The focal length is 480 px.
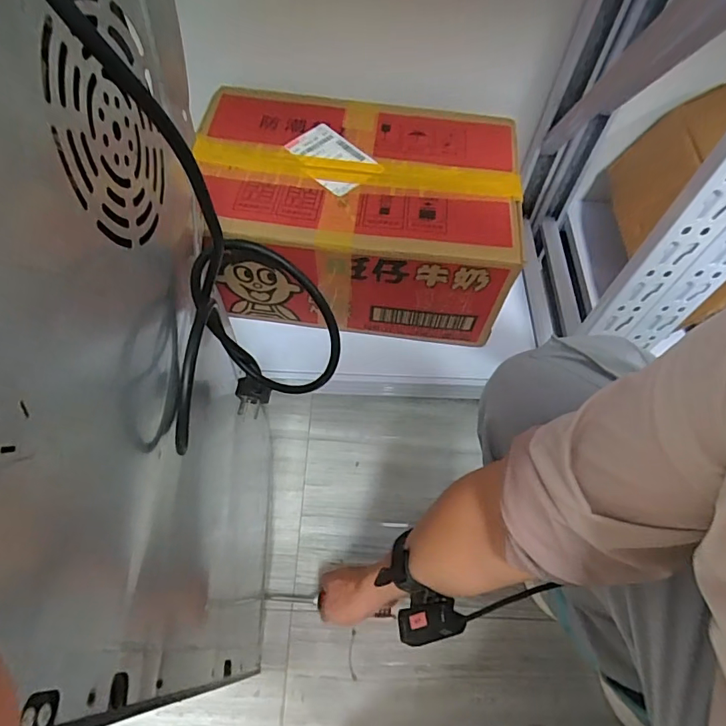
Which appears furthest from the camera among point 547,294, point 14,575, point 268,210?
point 547,294

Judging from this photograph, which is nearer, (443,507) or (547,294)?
(443,507)

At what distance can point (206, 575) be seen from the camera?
657 mm

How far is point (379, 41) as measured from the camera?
2.559 ft

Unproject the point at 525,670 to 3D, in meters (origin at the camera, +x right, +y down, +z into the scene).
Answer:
(0.223, 0.423, 0.660)

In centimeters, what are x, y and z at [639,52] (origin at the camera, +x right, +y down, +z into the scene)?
(30.2, -34.0, 52.6)

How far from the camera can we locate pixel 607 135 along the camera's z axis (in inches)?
30.48

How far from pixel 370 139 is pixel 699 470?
0.60 m

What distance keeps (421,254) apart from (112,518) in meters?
0.47

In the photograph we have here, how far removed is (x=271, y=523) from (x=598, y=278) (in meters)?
0.85

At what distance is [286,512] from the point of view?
759 millimetres

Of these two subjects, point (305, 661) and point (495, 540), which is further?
point (305, 661)

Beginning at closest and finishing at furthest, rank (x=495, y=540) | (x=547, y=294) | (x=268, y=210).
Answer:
(x=495, y=540)
(x=268, y=210)
(x=547, y=294)

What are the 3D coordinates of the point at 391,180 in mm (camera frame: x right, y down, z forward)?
(39, -249, 656)

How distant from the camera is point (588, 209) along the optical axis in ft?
3.04

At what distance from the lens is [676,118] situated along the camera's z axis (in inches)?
29.21

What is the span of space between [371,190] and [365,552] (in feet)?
1.74

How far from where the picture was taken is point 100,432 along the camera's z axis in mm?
522

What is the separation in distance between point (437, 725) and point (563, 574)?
426 mm

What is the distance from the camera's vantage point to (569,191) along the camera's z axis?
0.88 meters

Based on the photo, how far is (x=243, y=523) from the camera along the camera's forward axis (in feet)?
2.36

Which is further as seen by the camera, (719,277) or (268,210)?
(268,210)

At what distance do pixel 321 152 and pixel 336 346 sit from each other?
18.26 inches
